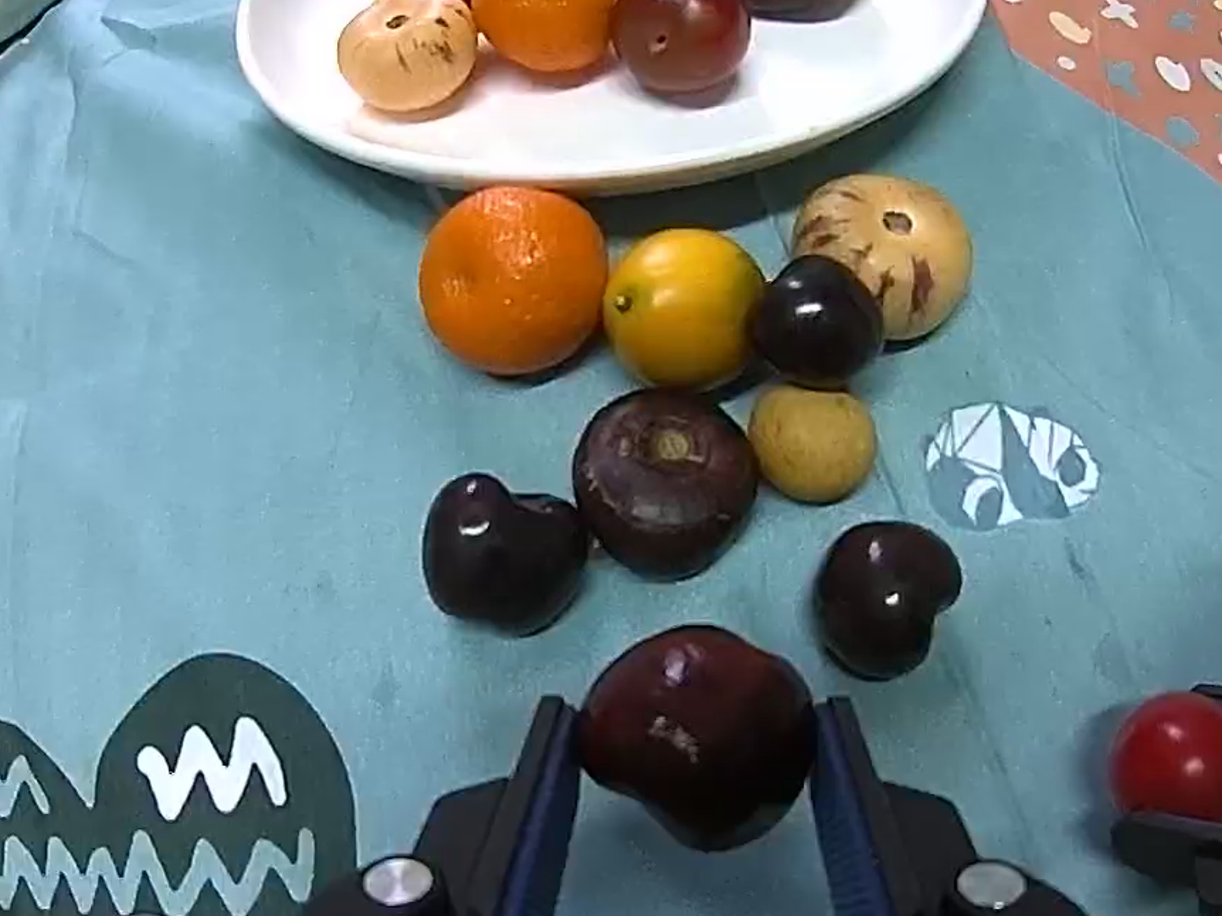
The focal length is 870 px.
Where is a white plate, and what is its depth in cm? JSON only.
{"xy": [834, 78], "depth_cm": 24.6}
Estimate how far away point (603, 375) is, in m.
0.212
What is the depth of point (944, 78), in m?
0.255
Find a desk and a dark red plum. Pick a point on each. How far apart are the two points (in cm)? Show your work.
Desk: pixel (124, 450), depth ≈ 20.3 cm
Dark red plum: pixel (698, 752), depth ≈ 10.8 cm
Gap across the image ≈ 16.3 cm
Depth gap = 20.3 - 10.8 = 9.5 cm
Distance = √(gap across the image² + depth gap²) = √(16.3² + 9.5²) = 18.9 cm
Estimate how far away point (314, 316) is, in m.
0.219
